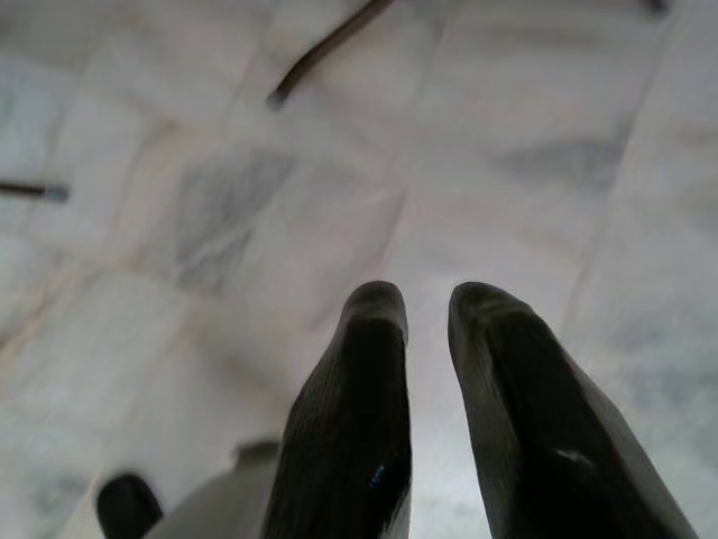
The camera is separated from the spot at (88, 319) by 70.3cm.
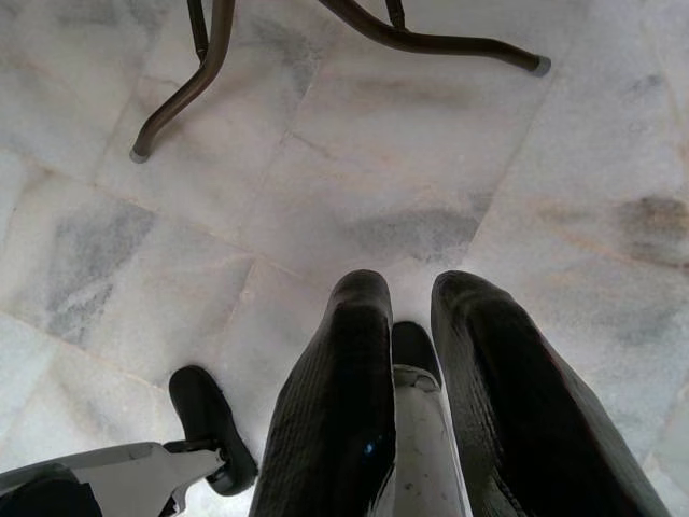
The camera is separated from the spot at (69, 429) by 69.3cm.
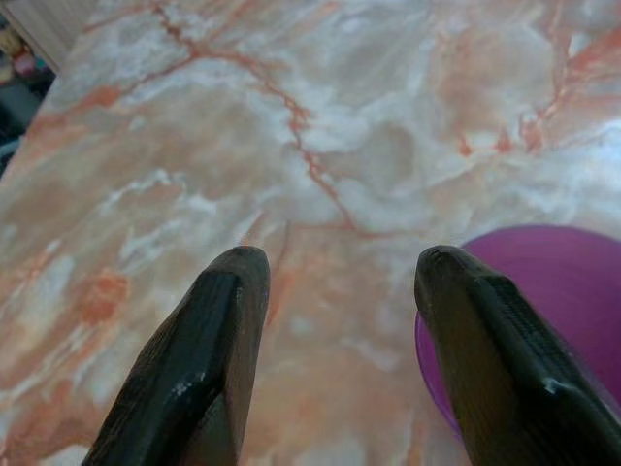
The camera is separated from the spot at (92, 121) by 42.7cm.
